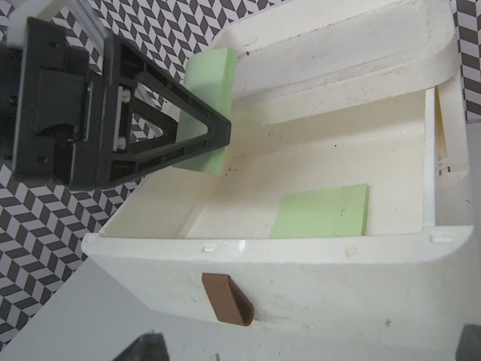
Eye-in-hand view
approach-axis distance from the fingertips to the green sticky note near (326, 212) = 147 mm
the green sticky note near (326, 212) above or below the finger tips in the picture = above
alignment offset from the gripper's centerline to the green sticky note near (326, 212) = right by 27 mm / down by 64 mm
